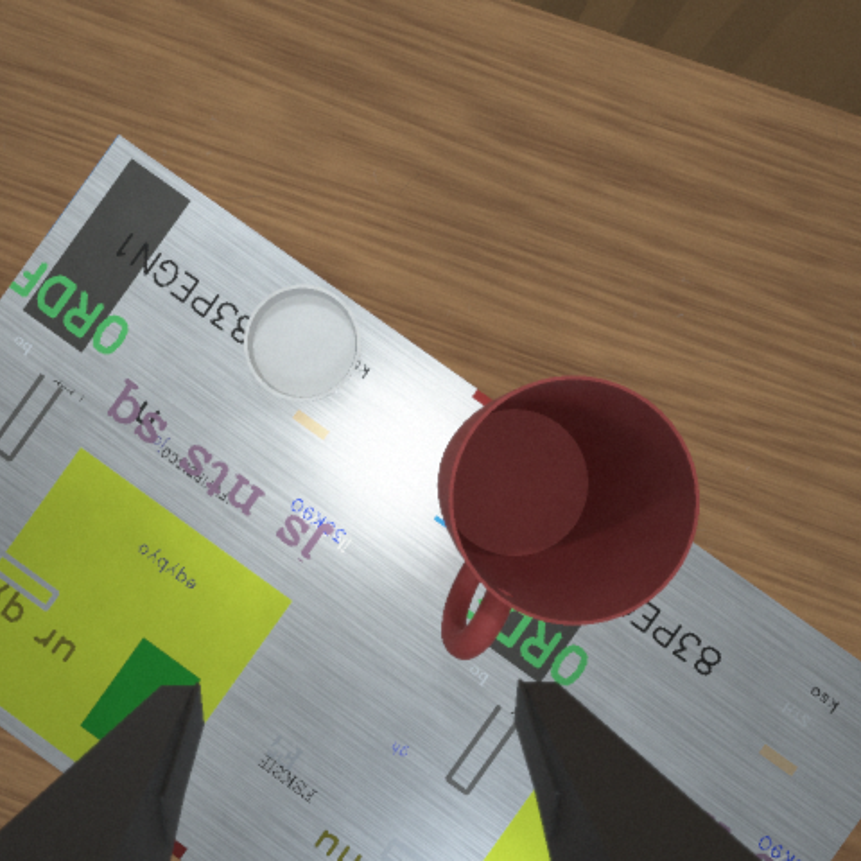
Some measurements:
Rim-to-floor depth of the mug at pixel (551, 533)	0.093 m
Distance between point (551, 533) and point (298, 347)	0.141 m
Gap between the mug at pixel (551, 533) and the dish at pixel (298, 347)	0.052 m
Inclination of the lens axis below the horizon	86 deg
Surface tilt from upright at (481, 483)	90 deg
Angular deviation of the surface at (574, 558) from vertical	5 deg
